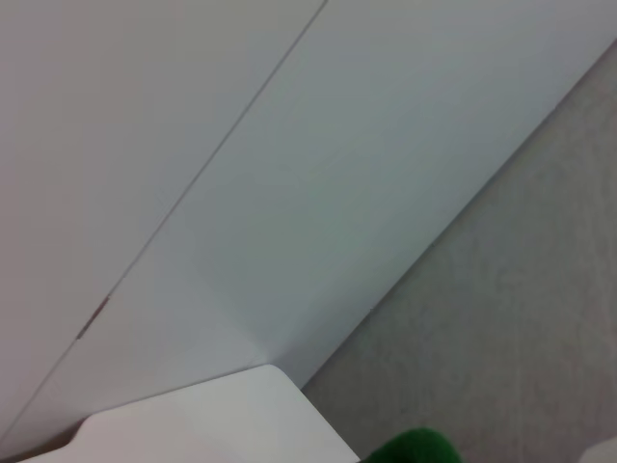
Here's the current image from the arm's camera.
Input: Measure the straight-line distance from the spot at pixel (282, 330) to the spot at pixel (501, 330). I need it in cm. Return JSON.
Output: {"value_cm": 45.3}
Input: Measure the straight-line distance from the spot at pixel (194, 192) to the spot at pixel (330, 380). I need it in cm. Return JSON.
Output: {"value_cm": 85.9}
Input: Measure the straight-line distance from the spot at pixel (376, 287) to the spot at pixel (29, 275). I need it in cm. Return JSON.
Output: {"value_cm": 74.1}
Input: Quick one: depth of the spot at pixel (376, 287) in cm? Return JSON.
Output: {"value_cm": 104.0}
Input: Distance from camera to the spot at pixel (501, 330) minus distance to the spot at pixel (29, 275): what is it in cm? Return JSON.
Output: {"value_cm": 68.9}
